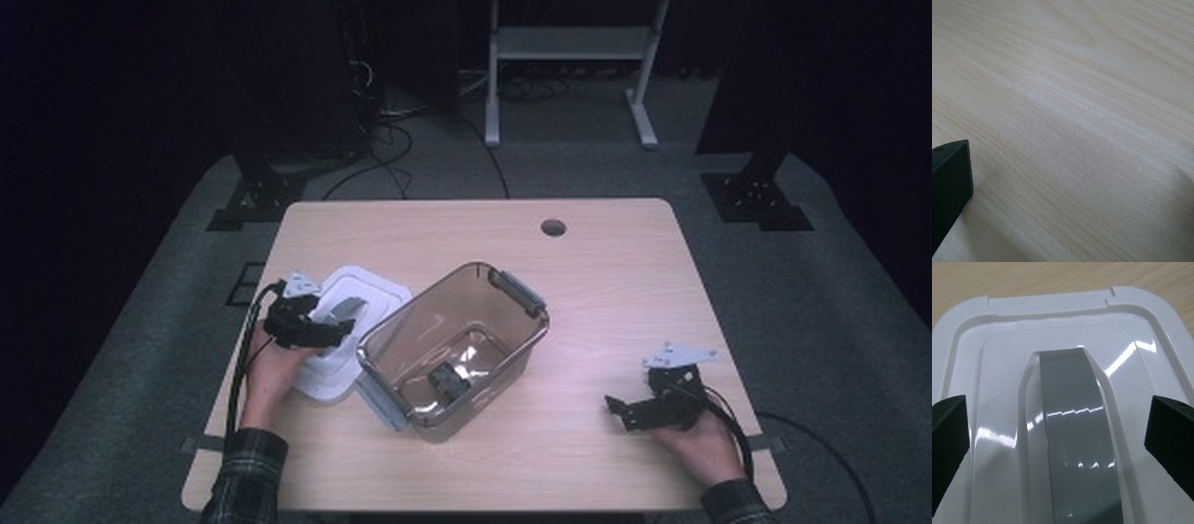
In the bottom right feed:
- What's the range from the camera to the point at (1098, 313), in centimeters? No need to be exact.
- The depth is 18 cm.
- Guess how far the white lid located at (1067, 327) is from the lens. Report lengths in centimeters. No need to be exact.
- Roughly 17 cm.
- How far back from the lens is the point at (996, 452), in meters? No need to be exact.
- Somewhere near 0.12 m.
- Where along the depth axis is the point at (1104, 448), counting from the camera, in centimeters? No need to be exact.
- Depth: 10 cm.
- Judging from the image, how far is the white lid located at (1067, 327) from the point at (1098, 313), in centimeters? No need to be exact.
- About 3 cm apart.
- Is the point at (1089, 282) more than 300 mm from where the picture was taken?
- Nope
